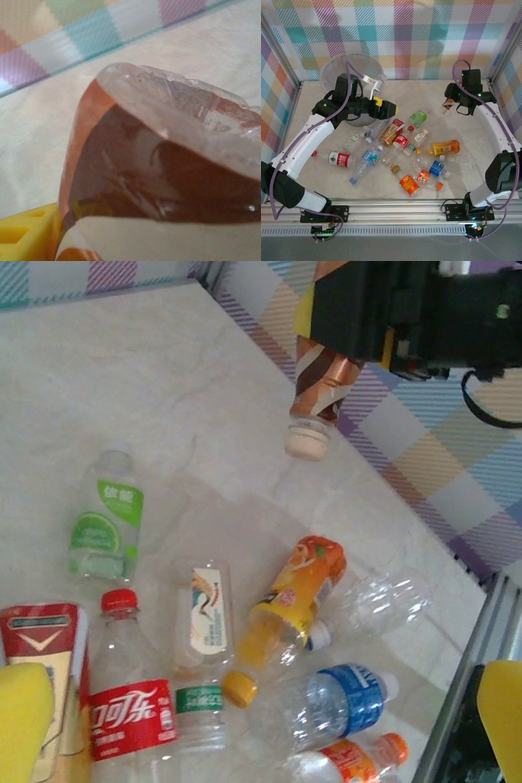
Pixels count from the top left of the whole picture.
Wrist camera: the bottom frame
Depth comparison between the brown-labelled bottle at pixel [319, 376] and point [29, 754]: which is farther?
brown-labelled bottle at pixel [319, 376]
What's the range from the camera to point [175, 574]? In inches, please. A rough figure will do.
17
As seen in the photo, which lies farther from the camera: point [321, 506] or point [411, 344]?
point [321, 506]
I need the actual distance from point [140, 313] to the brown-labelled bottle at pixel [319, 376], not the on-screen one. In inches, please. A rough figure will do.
17
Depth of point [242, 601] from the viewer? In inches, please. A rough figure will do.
18
